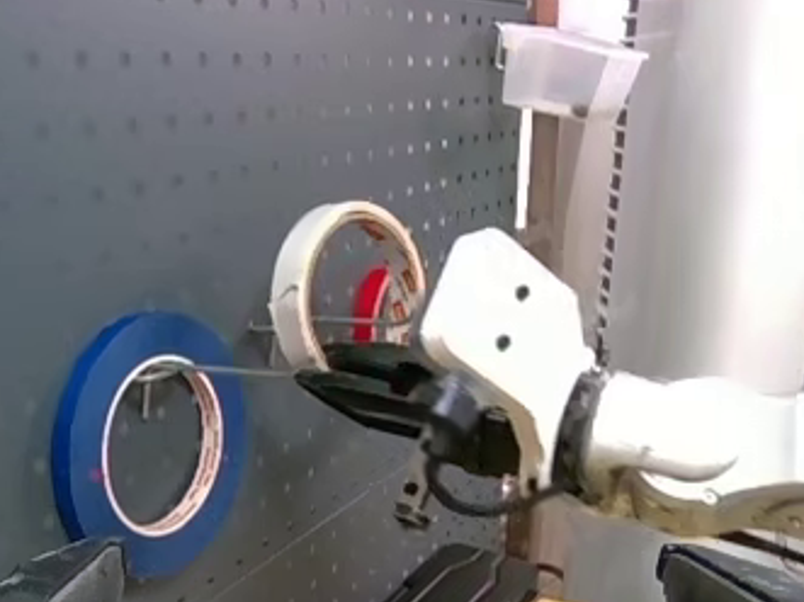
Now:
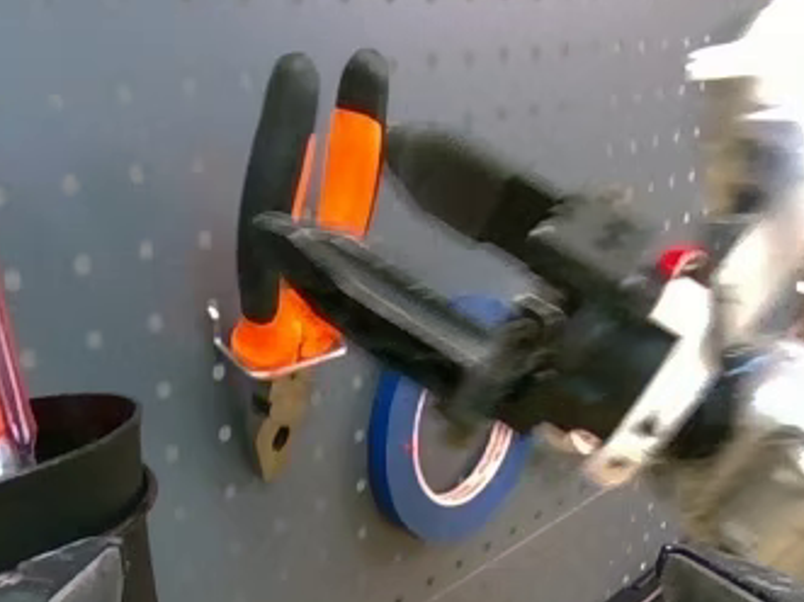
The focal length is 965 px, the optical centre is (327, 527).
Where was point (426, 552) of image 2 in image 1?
[140, 590]
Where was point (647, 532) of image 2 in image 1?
[388, 552]
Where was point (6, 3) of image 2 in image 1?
out of view
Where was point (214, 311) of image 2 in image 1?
out of view
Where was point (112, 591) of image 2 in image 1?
on the gripper
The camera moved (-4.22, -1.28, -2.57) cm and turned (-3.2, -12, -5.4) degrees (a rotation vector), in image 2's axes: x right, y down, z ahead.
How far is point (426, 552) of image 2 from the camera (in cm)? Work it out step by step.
Same point in image 1: (140, 590)
Lens distortion: small
With the camera's turn undone = (140, 590) rotated by (3.2, 12, 5.4) degrees = (342, 527)
Parallax in x = 342 - 426 = -84 px
Pixels from centre = 342 - 327 = 15 px
Depth = (focal length * move right - pixels from centre * move ahead) / parallax = (965 * (-4.22) - 15 * (-2.57)) / (-84) = (-4072.3 - (-38.55)) / (-84) = -4033.75 / (-84) = 48.0 cm
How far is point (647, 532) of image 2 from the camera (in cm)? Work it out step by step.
Same point in image 1: (388, 552)
Lens distortion: small
With the camera's turn undone = (388, 552) rotated by (3.2, 12, 5.4) degrees = (596, 514)
Parallax in x = 596 - 647 = -51 px
Pixels from centre = 596 - 327 = 269 px
Depth = (focal length * move right - pixels from centre * move ahead) / parallax = (965 * (-4.22) - 269 * (-2.57)) / (-51) = (-4072.3 - (-691.33)) / (-51) = -3380.97 / (-51) = 66.3 cm
